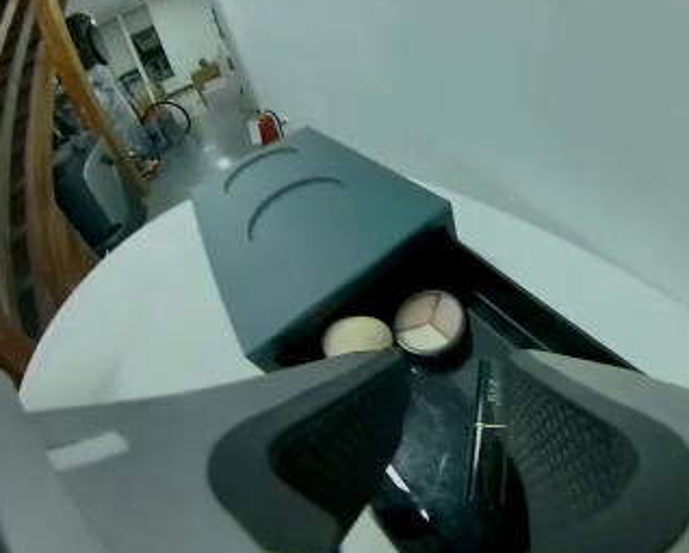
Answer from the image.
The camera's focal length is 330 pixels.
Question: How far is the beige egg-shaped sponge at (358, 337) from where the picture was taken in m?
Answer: Roughly 0.20 metres from the viewpoint.

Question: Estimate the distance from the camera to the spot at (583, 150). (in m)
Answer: It's 0.16 metres away.

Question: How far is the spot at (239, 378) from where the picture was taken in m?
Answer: Maybe 0.27 metres.

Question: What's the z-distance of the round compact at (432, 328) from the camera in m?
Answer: 0.21 metres.

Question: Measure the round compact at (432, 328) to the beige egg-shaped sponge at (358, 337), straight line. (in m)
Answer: I'd say 0.05 metres.

